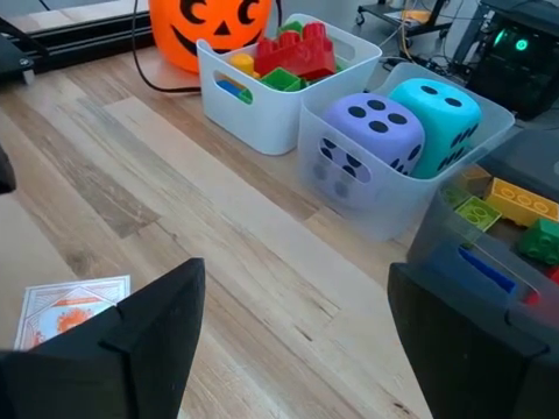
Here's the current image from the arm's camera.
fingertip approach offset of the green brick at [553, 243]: 8.1 inches
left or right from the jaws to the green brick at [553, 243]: Right
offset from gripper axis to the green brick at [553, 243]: 9.7 inches right, 3.5 inches down
